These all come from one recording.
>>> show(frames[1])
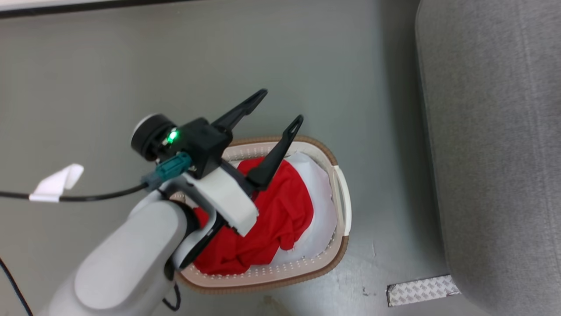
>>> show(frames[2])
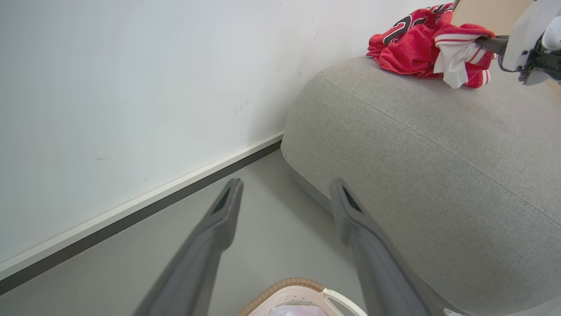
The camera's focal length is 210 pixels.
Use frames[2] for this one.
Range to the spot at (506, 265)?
29.1 cm

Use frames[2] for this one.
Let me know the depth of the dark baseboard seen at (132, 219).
46.5 cm

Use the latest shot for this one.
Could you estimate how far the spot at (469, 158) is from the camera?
30.8 cm

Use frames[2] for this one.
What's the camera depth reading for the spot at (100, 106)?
30.1 cm

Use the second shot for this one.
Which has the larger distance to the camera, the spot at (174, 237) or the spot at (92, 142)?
The spot at (174, 237)

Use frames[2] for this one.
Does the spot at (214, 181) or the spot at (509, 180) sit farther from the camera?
The spot at (214, 181)

